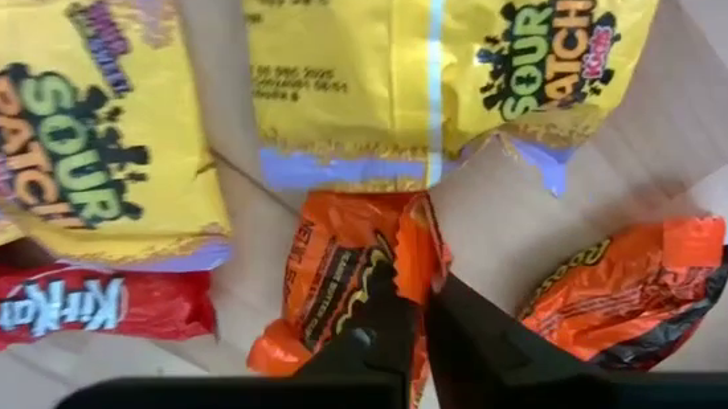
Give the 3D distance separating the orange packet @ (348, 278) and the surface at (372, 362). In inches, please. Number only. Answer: 1.7
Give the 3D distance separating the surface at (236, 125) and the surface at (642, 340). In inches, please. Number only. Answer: 4.7
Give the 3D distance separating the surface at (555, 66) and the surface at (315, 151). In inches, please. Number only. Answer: 1.9
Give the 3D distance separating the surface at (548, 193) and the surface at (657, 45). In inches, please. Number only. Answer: 1.6
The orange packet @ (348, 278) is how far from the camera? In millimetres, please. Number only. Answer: 103
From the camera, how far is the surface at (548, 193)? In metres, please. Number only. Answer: 0.109
